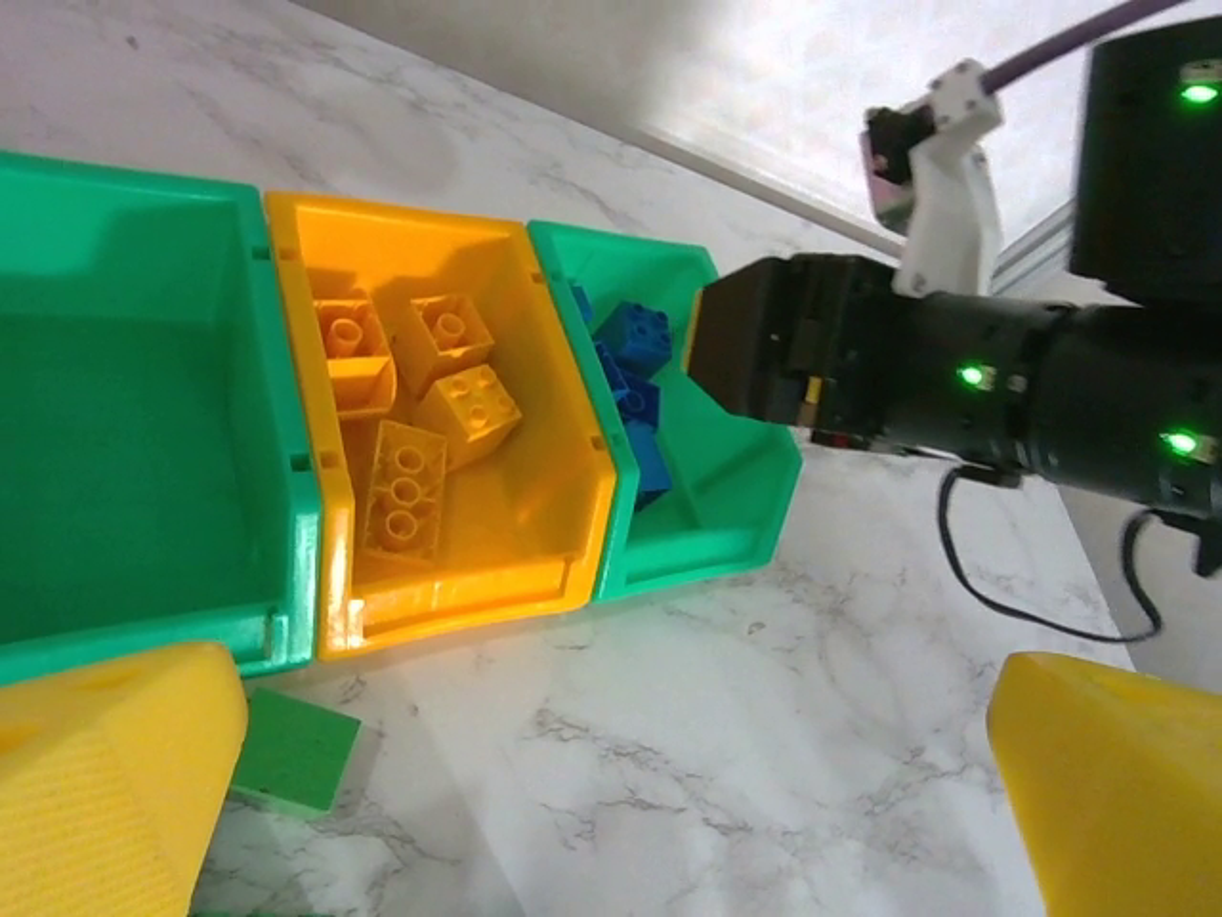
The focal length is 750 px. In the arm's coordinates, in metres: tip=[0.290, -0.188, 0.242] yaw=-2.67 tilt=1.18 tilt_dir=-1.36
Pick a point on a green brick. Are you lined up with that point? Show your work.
Green brick: pixel (296, 747)
Spot straight below the gripper: (272, 847)
Offset right in the image ≈ -0.005 m (measured parallel to the ground, though from here the point appears right of the landing spot)
Offset up in the image ≈ 0.027 m
Image right, in the arm's axes = (cos(yaw), sin(yaw)) = (cos(-2.67), sin(-2.67)) = (-0.891, -0.454)
Image up, in the arm's axes = (-sin(yaw), cos(yaw)) = (0.454, -0.891)
Move = offset right × image right + offset up × image up = -0.005 × (-0.891, -0.454) + 0.027 × (0.454, -0.891) = (0.017, -0.022) m
Target = tip + move = (0.290, -0.188) + (0.017, -0.022) = (0.307, -0.210) m
Distance to move = √(0.017² + (-0.022)²) = 0.028 m
Lined up (within 0.02 m)? 0.028 ≥ 0.02, so no
